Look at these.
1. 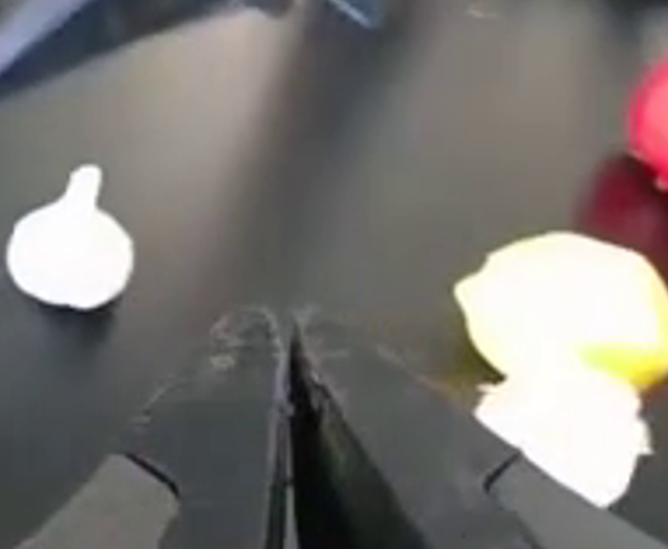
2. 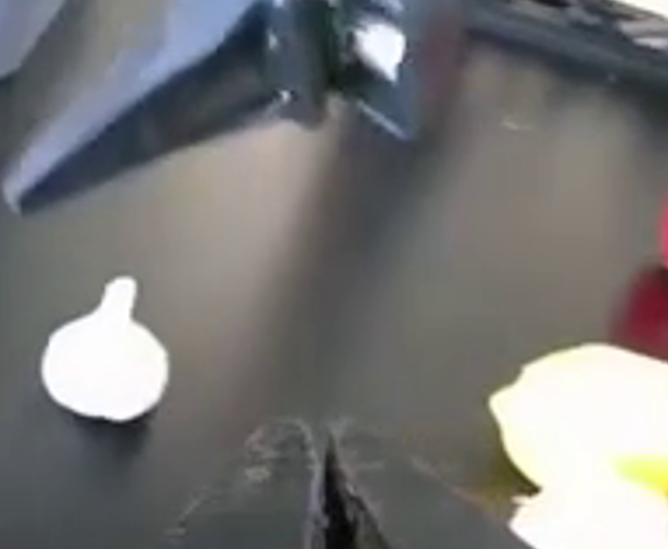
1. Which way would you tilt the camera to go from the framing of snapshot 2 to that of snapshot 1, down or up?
down
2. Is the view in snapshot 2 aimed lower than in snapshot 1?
no
